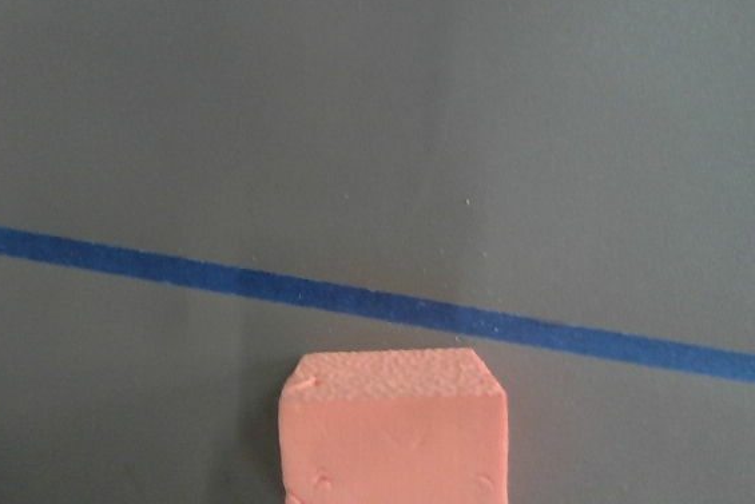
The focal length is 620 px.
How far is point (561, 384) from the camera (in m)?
0.215
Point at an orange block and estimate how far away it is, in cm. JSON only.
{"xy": [389, 427], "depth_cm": 15.8}
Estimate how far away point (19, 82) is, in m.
0.229
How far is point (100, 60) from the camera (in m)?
0.228
